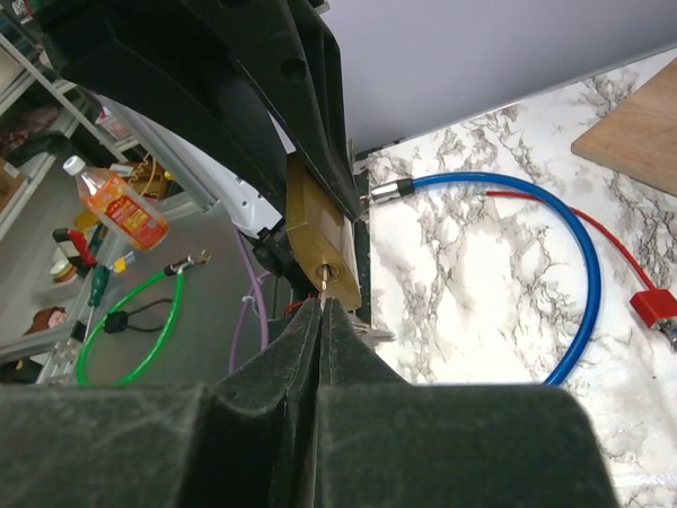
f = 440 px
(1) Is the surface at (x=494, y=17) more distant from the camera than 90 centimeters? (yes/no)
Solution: No.
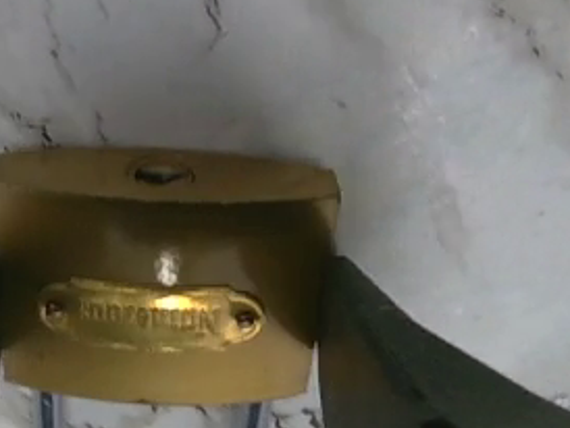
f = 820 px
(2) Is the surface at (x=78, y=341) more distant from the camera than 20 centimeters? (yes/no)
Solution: No.
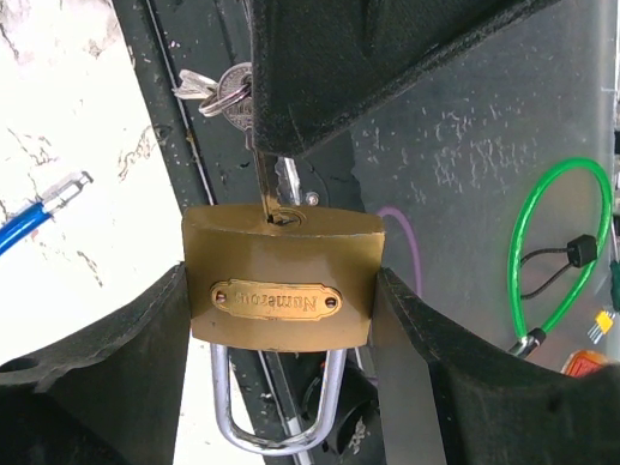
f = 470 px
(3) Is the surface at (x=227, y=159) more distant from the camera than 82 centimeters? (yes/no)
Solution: No.
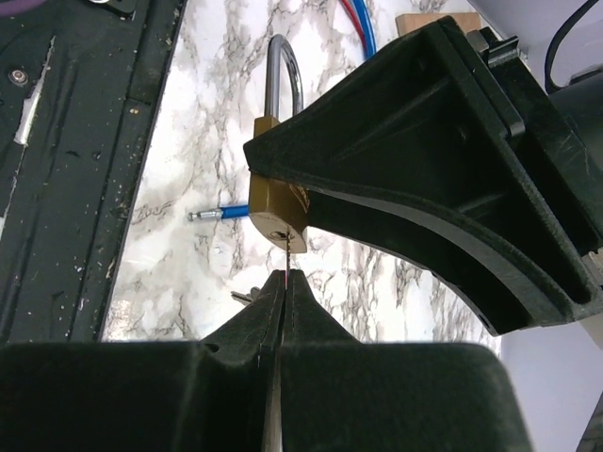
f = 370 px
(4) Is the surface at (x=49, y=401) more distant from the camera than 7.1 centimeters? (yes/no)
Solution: No.
